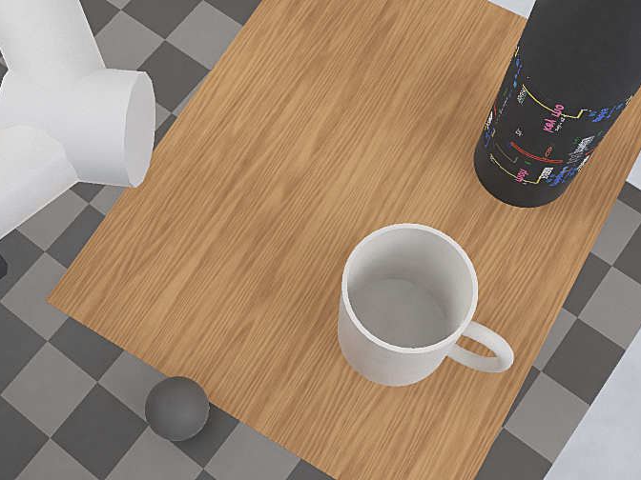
Operator: the camera and the mug located at 411,307 less than 44cm apart?
Robot: No.
Operator: the camera and the spot at pixel 455,38 less than 100cm apart?
Robot: Yes.
Operator: the camera and the spot at pixel 14,110 less than 70cm apart?
Robot: Yes.
Operator: the camera and the spot at pixel 498,433 less than 40cm apart?
Robot: No.
